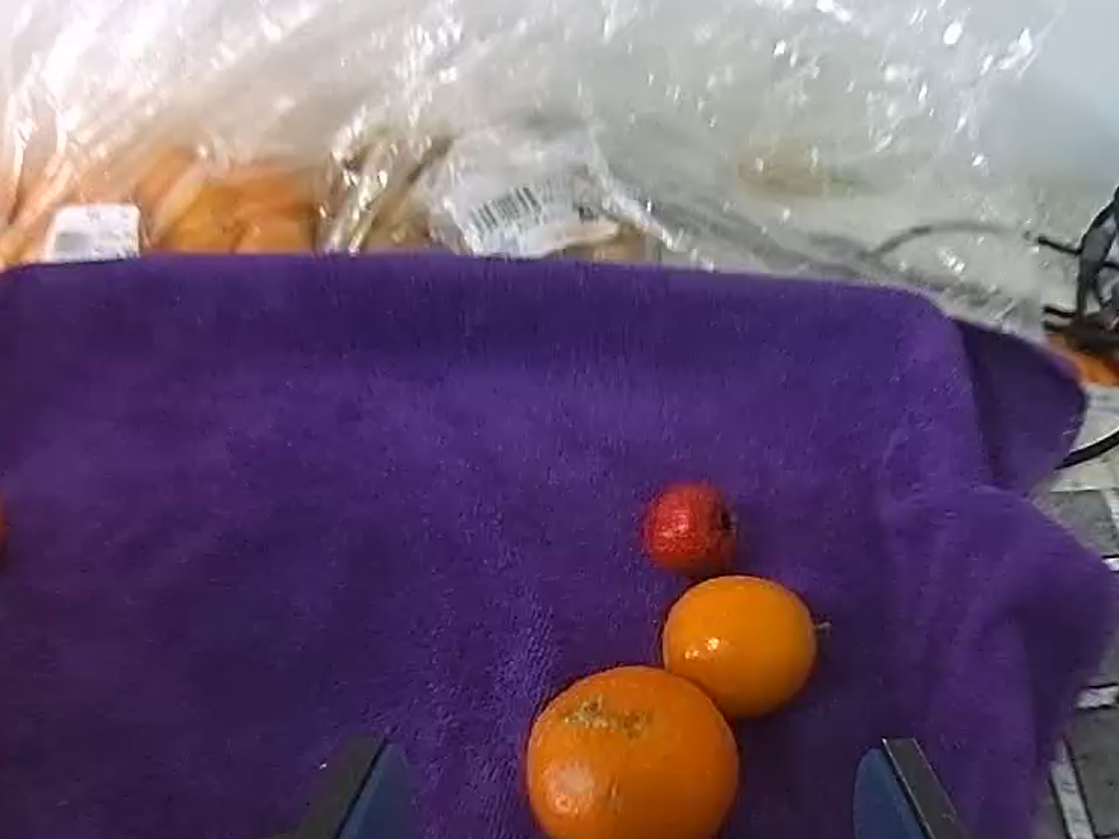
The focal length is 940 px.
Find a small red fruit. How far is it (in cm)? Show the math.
Position in the image: (687, 525)
Edges: (642, 531), (734, 531)
Span in pixels = 734 - 642 = 92 px
Real span ≈ 2.2 cm
Depth = focal length · real span / span in pixels = 940 · 2.2 / 92 = 22.5 cm
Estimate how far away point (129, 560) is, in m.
0.235
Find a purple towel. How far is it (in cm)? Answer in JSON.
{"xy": [373, 457], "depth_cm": 26.1}
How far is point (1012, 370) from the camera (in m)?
0.266
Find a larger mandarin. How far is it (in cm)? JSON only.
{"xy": [634, 768], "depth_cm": 16.7}
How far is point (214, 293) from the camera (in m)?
0.280
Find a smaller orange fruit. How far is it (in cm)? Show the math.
Position in the image: (740, 642)
Edges: (683, 594), (802, 687)
Span in pixels = √((802 - 683)² + (687 - 594)²) = 151 px
Real span ≈ 3.2 cm
Depth = focal length · real span / span in pixels = 940 · 3.2 / 151 = 19.9 cm
